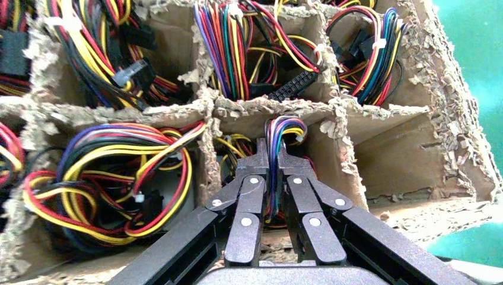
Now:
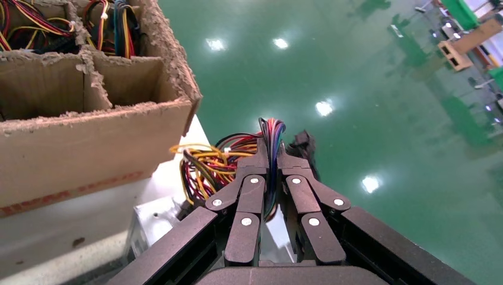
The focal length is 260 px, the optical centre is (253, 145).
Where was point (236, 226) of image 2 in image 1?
on the gripper
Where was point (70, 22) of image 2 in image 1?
[316, 45]
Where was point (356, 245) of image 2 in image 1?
on the gripper
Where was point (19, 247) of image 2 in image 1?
hidden
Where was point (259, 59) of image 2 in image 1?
hidden
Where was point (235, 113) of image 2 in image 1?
hidden
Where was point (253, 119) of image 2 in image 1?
hidden
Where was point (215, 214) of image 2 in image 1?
on the gripper
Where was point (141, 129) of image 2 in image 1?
hidden
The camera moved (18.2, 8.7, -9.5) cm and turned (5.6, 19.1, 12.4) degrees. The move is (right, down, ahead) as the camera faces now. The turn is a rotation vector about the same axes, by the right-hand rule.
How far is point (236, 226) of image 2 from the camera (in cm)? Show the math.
In image 1: it moves with the camera, so can't triangulate
Depth ~ 8.7 cm
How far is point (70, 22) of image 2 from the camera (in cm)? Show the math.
In image 1: (316, 45)
Lens distortion: small
Without the rotation = (316, 45) rotated by (-5.6, -19.1, -12.4) degrees = (209, 73)
Disparity in x = 209 - 70 = 139 px
Pixels from centre = 209 - 253 = -44 px
Depth = (focal length * move right - pixels from centre * move ahead) / disparity = (260 * 18.2 - (-44) * (-9.5)) / 139 = (4732 - 418) / 139 = 4314 / 139 = 31.0 cm
